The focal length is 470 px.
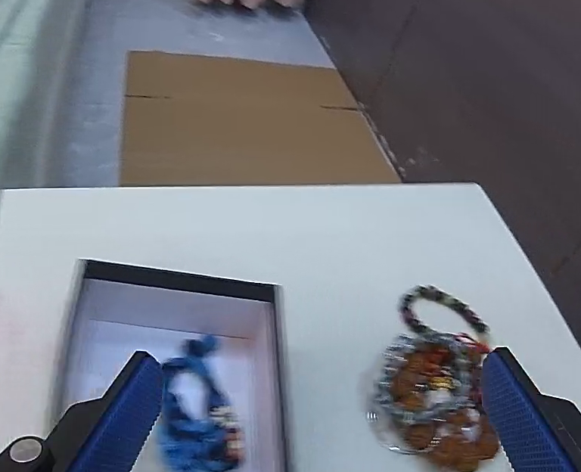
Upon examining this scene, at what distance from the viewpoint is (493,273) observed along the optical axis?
0.38m

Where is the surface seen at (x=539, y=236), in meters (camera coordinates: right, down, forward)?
(0.461, 0.001, 0.777)

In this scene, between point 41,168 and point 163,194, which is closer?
point 163,194

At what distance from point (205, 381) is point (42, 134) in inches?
20.11

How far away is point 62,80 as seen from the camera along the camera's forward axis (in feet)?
2.40

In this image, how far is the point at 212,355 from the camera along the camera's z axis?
0.27 metres

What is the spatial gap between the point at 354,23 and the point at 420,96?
0.45 metres

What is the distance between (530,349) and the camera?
33.4 centimetres

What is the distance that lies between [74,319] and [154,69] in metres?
1.19

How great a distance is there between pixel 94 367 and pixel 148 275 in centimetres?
6.7

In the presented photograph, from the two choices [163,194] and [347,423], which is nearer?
[347,423]

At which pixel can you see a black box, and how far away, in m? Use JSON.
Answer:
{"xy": [274, 390], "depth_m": 0.217}

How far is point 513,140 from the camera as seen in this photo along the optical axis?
0.83 metres

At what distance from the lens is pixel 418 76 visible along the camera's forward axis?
110.0 cm

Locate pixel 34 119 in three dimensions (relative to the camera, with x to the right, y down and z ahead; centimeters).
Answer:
(-30.0, -13.4, 47.1)

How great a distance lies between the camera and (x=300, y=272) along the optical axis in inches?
13.05

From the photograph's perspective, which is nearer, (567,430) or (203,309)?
(567,430)

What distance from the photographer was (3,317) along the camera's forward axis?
0.793 ft

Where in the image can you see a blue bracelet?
(195, 417)
